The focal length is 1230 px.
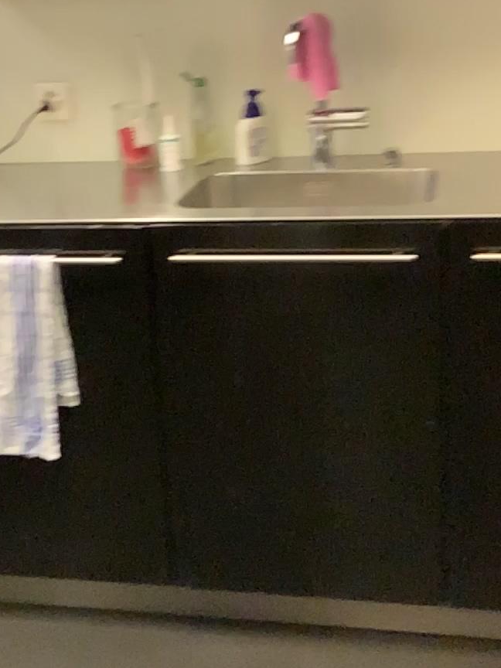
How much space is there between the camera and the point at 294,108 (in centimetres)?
280

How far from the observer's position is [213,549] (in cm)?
253

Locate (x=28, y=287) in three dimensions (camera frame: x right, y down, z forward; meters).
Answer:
(-0.43, -0.09, 2.35)

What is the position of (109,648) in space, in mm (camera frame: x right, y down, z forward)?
(-293, 650, 2551)

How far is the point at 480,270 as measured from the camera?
2.23 m

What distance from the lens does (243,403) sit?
7.89ft

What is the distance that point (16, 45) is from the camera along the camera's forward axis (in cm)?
286

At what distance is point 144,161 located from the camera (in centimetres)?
284

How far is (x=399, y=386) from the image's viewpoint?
234 centimetres

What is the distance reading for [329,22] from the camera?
8.99ft

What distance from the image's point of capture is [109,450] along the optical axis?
2.49 metres

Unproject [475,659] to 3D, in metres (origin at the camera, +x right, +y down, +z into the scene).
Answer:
(0.44, 0.64, 2.49)
